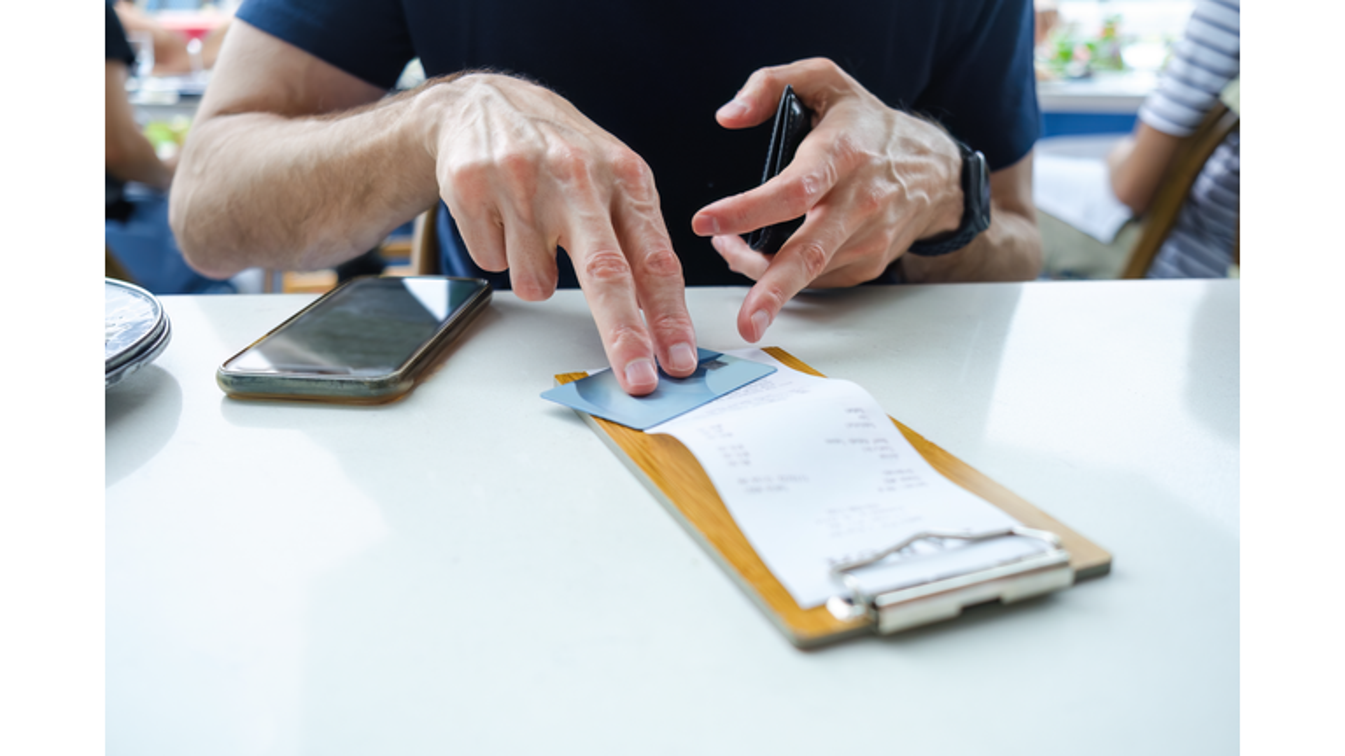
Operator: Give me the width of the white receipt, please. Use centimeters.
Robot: 6.5 cm
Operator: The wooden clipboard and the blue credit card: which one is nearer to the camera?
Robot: the wooden clipboard
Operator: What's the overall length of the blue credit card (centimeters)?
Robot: 9.2 cm
